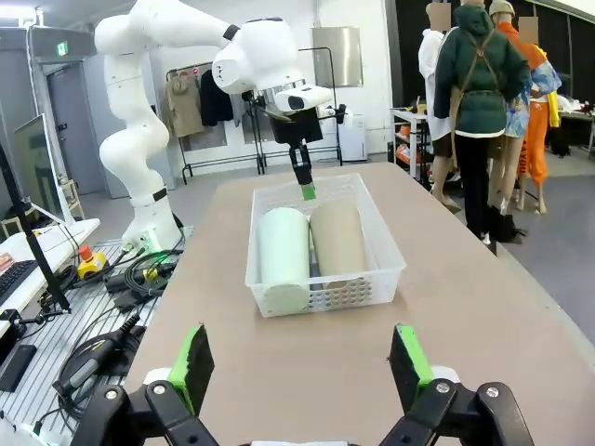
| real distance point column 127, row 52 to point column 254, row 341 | 74.4 cm |
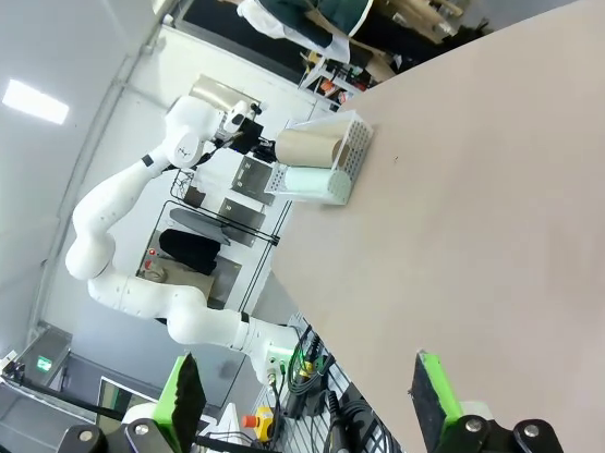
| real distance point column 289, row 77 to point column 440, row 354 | 440.3 cm |
